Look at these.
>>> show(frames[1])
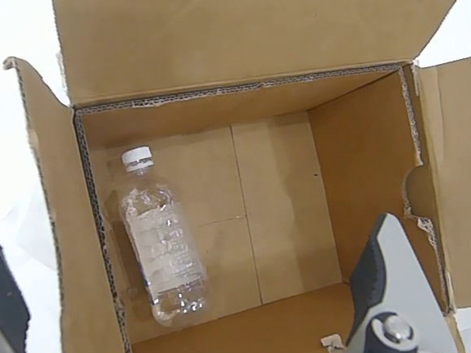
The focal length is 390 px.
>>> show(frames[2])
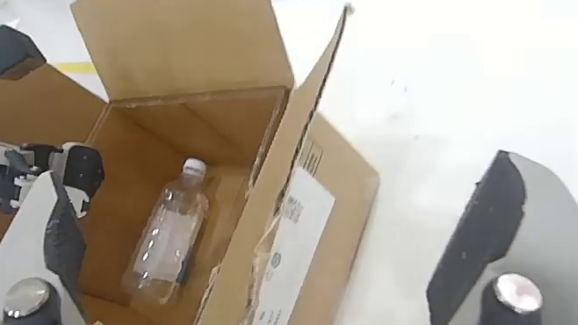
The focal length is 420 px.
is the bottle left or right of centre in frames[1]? left
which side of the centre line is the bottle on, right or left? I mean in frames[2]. left
